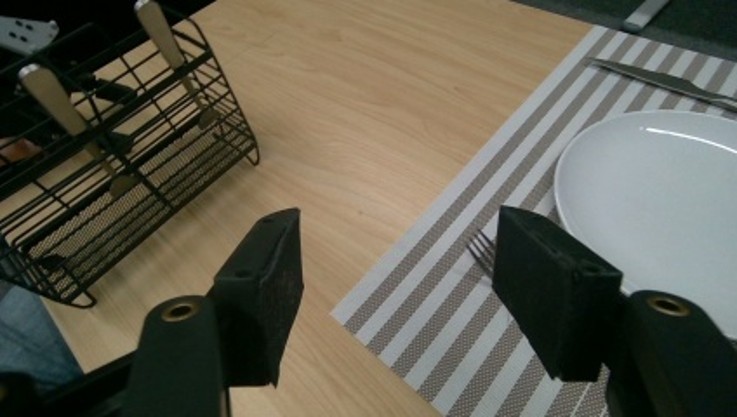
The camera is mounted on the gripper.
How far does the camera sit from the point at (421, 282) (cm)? 28.8 cm
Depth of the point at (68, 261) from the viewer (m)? 0.336 m
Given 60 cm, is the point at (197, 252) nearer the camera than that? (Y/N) Y
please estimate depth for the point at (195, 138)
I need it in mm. 409 mm
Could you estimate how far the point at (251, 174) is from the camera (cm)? 37.2 cm
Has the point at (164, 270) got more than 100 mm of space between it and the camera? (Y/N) Y
